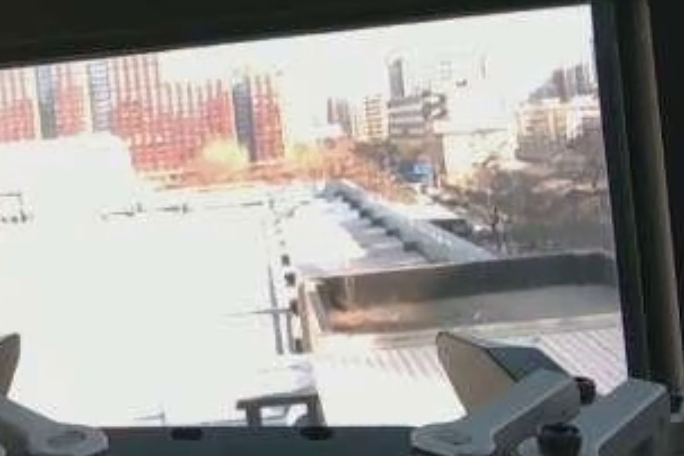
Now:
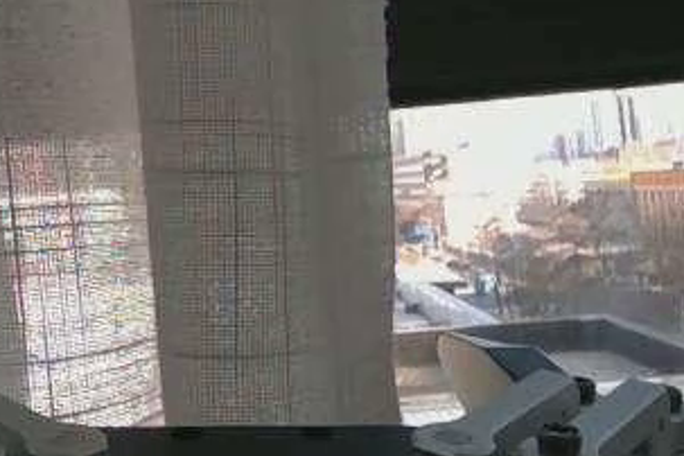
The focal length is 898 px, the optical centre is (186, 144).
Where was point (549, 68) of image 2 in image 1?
[329, 10]
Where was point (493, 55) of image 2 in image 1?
[279, 0]
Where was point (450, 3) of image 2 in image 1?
out of view
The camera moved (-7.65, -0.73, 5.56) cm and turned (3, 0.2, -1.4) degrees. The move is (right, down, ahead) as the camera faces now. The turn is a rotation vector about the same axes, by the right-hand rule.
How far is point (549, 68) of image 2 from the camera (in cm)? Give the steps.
Same point in image 1: (329, 10)
Lens distortion: small
Without the rotation = (329, 10) rotated by (-3, -0.2, 1.4) degrees = (328, 61)
Parallax in x = 328 - 549 = -221 px
Pixels from centre = 328 - 186 = 142 px
Depth = (focal length · move right - pixels from centre · move ahead) / parallax = (898 · (-7.65) - 142 · 5.56) / (-221) = (-6869.7 - 789.52) / (-221) = -7659.22 / (-221) = 34.7 cm
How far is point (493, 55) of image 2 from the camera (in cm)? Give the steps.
Same point in image 1: (279, 0)
Lens distortion: small
Without the rotation = (279, 0) rotated by (-3, -0.2, 1.4) degrees = (278, 50)
Parallax in x = 278 - 493 = -215 px
Pixels from centre = 278 - 186 = 92 px
Depth = (focal length · move right - pixels from centre · move ahead) / parallax = (898 · (-7.65) - 92 · 5.56) / (-215) = (-6869.7 - 511.52) / (-215) = -7381.22 / (-215) = 34.3 cm
